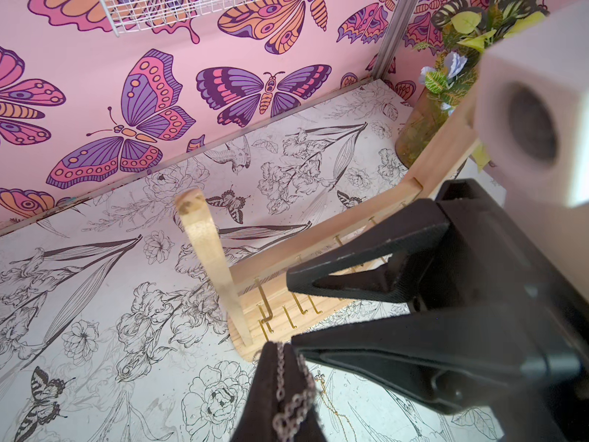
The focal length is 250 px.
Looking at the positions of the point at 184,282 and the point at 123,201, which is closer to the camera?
the point at 184,282

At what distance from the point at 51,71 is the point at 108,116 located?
0.095 meters

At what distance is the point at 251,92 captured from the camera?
571 mm

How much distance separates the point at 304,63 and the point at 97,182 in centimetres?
53.1

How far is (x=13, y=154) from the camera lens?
0.368 meters

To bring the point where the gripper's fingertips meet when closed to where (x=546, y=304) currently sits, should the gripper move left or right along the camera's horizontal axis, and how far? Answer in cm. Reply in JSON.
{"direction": "right", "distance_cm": 9.5}

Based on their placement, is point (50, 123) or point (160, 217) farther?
point (160, 217)

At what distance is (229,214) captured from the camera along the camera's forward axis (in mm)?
509

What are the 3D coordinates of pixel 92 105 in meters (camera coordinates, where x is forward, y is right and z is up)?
(0.387, -0.335, 0.180)

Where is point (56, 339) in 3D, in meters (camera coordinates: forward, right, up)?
(0.377, -0.384, -0.179)

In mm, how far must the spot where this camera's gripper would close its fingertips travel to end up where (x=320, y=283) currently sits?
50

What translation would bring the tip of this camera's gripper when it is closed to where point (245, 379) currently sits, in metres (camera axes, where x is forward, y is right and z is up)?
(0.294, -0.073, -0.184)

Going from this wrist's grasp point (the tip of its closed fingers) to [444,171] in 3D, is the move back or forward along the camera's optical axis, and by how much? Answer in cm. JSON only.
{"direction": "forward", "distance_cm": 12.9}

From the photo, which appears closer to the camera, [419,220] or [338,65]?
[419,220]

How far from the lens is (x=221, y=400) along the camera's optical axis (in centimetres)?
37.5

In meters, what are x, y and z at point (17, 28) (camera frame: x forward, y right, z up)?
(0.279, -0.343, 0.223)

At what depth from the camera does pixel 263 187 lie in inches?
21.52

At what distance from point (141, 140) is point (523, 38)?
1.883 ft

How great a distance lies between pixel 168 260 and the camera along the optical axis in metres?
0.454

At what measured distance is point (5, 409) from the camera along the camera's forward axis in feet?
1.096

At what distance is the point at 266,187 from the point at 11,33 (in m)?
0.419

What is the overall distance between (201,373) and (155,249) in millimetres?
223

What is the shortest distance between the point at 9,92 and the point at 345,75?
0.712 m

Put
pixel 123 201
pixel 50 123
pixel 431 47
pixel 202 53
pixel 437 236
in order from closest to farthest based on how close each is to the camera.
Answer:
pixel 437 236, pixel 50 123, pixel 202 53, pixel 123 201, pixel 431 47

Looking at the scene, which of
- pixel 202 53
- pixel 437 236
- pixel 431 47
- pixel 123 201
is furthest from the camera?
pixel 431 47

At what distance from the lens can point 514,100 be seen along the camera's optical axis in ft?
0.231

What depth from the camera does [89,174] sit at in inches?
18.46
